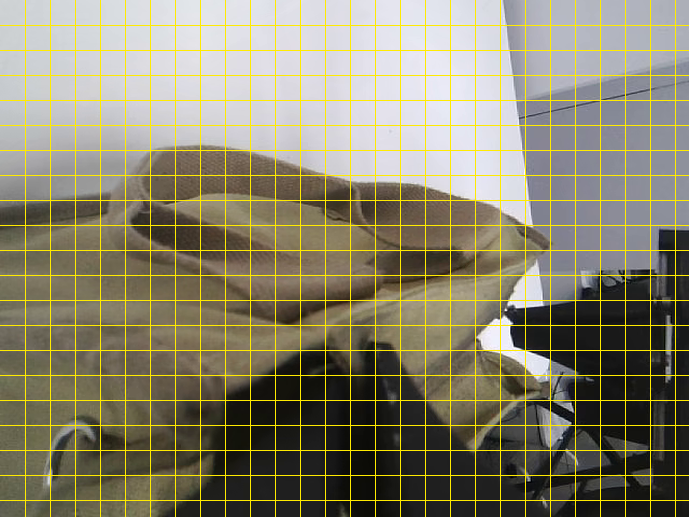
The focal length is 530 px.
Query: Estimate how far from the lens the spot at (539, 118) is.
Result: 85.1 cm.
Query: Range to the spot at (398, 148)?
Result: 47.0 cm.
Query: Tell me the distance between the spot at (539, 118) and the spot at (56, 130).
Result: 75.4 cm.
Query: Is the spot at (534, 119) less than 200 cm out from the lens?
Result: Yes.
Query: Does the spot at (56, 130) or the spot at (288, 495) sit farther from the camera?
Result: The spot at (56, 130).
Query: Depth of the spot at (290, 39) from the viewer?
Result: 38.4 cm.
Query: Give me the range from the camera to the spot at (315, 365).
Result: 10.1 cm.
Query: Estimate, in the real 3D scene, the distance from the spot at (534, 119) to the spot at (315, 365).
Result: 84.2 cm.
